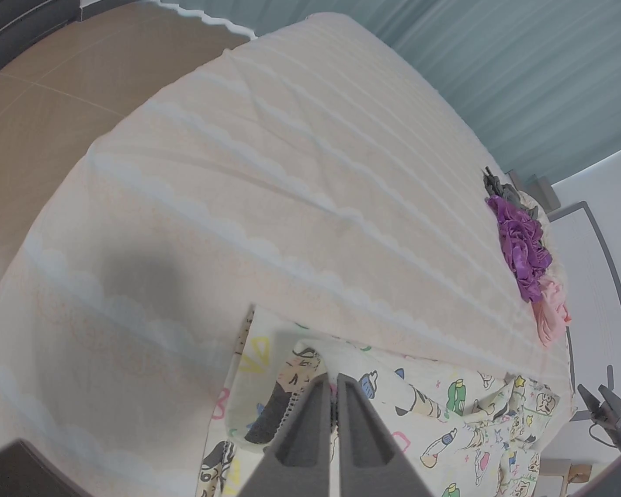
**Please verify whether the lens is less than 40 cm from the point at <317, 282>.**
yes

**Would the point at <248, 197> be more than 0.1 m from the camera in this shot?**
yes

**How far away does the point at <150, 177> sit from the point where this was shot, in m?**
0.140 m

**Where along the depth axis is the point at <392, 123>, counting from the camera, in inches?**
14.3 in

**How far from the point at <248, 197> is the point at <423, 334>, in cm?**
20.8 cm

